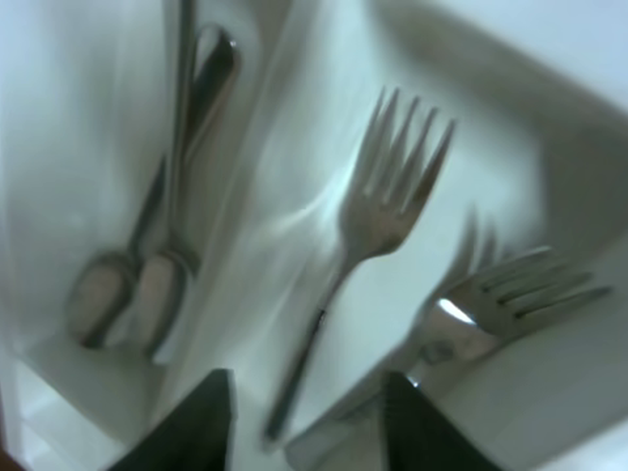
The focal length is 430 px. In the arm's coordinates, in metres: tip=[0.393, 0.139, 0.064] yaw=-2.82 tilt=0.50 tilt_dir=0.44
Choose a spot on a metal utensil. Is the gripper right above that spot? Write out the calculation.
Metal utensil: pixel (391, 183)
Going straight down, the gripper lands at: (396, 254)
Gap right in the image ≈ -0.004 m
Gap up in the image ≈ 0.026 m
Image right, in the arm's axes = (cos(yaw), sin(yaw)) = (cos(-2.82), sin(-2.82)) = (-0.949, -0.316)
Image up, in the arm's axes = (-sin(yaw), cos(yaw)) = (0.316, -0.949)
Move = gap right × image right + gap up × image up = -0.004 × (-0.949, -0.316) + 0.026 × (0.316, -0.949) = (0.012, -0.023) m
Target = tip + move = (0.393, 0.139) + (0.012, -0.023) = (0.405, 0.116) m
Distance to move = √(0.012² + (-0.023)²) = 0.026 m
Lined up (within 0.02 m)? 0.026 ≥ 0.02, so no
